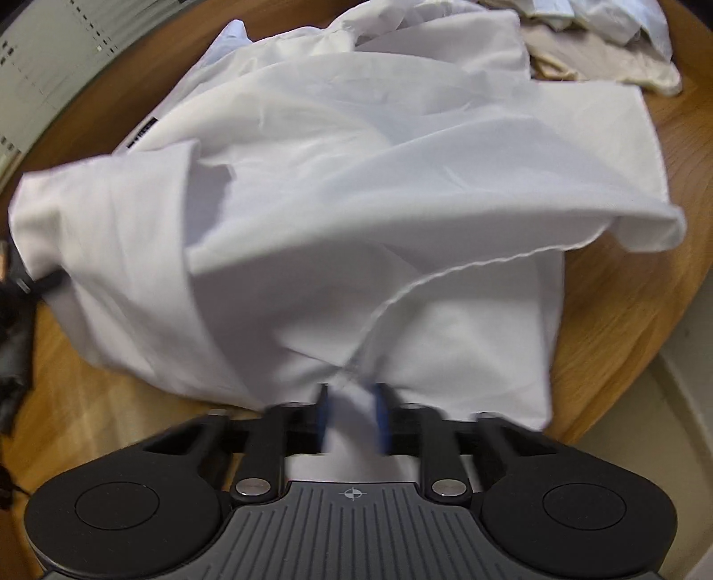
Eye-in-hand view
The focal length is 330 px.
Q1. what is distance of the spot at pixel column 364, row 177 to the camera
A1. 11.0 centimetres

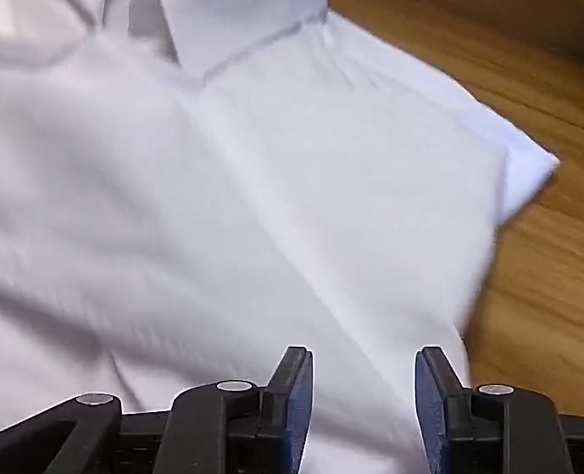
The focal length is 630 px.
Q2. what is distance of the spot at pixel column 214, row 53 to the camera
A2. 33.7 centimetres

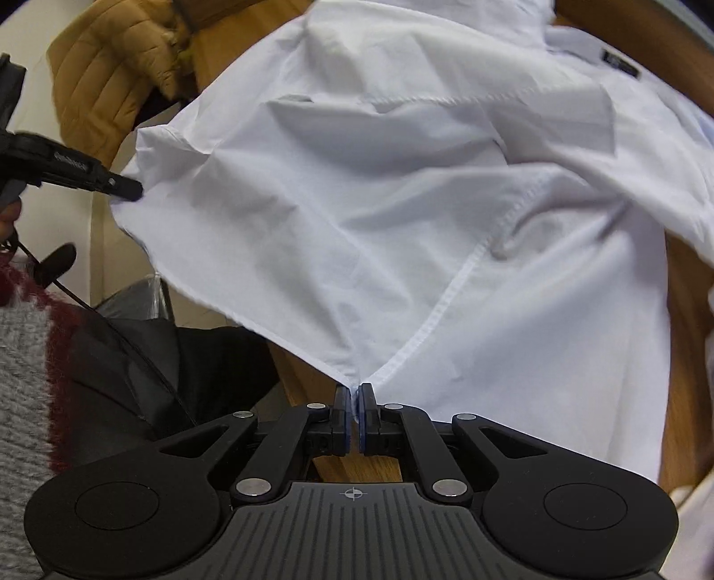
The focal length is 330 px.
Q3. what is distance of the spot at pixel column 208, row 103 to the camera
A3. 23.6 centimetres

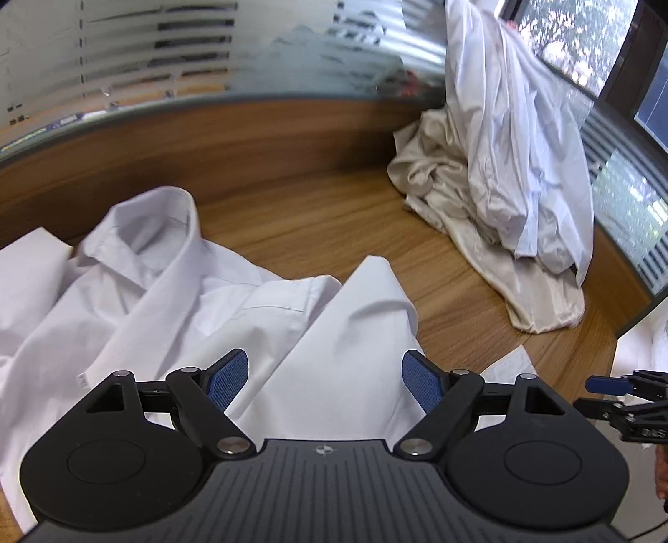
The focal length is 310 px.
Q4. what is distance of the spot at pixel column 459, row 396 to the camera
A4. 8.0 centimetres

